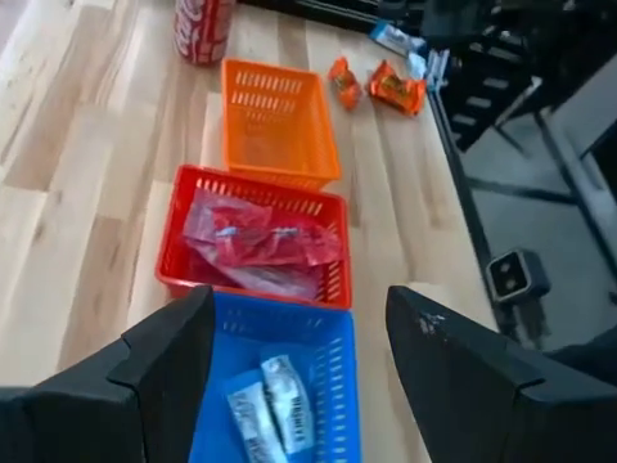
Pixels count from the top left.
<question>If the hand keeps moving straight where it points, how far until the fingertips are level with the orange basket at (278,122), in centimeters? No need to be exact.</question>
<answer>42</answer>
